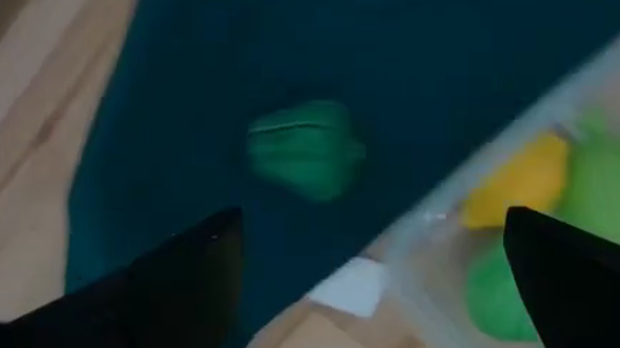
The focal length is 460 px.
Give the depth of the spot at (532, 188) relative to the camera.
Answer: 0.217m
Work out how far the spot at (237, 166) is from the camera's viewpoint.
Answer: 0.257m
Taking 0.11m as the threshold, is the spot at (505, 137) beyond it from the camera? Write 1 for yes and 0 for no.
Answer: 1
how far away is the spot at (190, 147) from the camera in this shot
Answer: 0.249m
How far away from the viewer does the spot at (258, 129) sit?
Answer: 0.236m
I'm wondering how far the spot at (190, 147) is from the spot at (402, 264).
Answer: 0.137m
Is distance camera to the spot at (272, 237) smaller than 0.1m? Write 1 for yes and 0 for no.
Answer: 0
